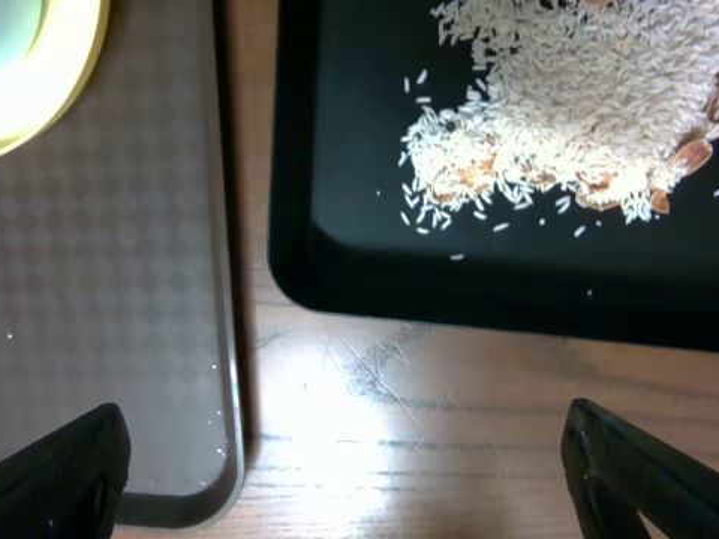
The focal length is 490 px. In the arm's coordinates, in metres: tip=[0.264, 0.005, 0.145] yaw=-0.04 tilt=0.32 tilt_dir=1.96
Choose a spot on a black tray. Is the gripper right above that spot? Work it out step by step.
Black tray: pixel (697, 279)
Going straight down, the gripper lands at: (376, 303)
Gap right in the picture ≈ 0.148 m
Gap up in the picture ≈ 0.014 m
Picture right, in the arm's axes = (cos(yaw), sin(yaw)) = (cos(-0.04), sin(-0.04)) = (0.999, -0.040)
Picture up, in the arm's axes = (-sin(yaw), cos(yaw)) = (0.040, 0.999)
Move = gap right · picture right + gap up · picture up = 0.148 · (0.999, -0.040) + 0.014 · (0.040, 0.999) = (0.148, 0.008) m
New position = tip + move = (0.264, 0.005) + (0.148, 0.008) = (0.412, 0.013) m
Distance to move = √(0.148² + 0.008²) = 0.148 m
Lined up (within 0.02 m)? 0.148 ≥ 0.02, so no
